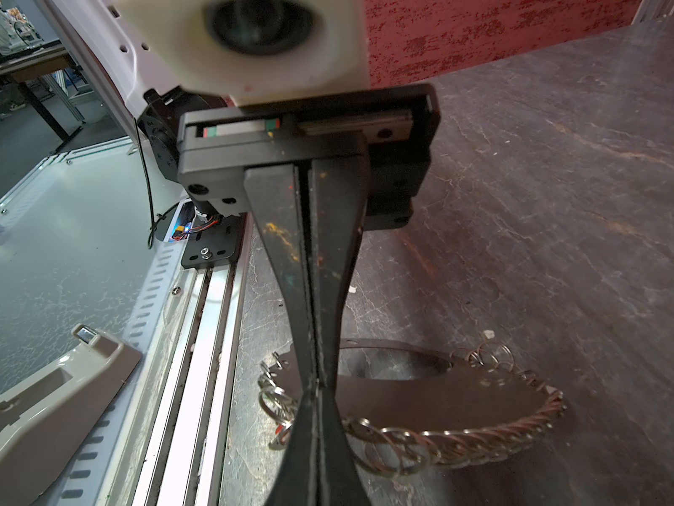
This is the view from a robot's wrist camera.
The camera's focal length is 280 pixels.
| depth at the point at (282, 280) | 9.9 centimeters |
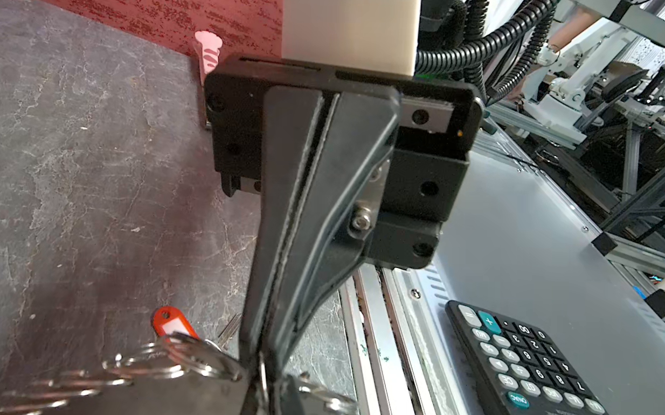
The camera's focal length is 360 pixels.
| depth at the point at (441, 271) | 43.9 centimeters |
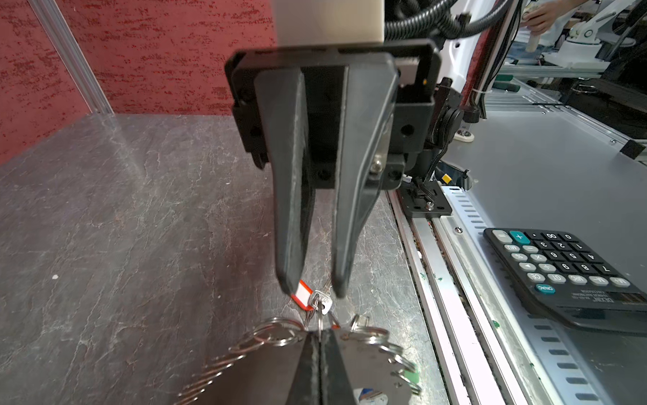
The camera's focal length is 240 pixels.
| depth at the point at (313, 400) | 6.3 centimeters |
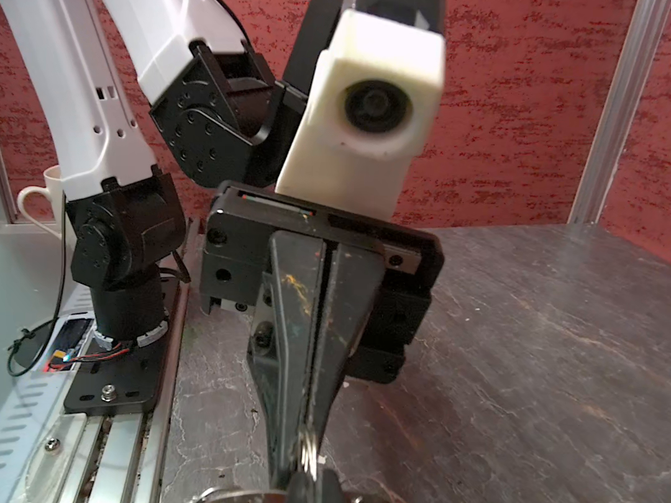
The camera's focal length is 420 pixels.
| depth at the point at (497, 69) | 71.0 centimeters |
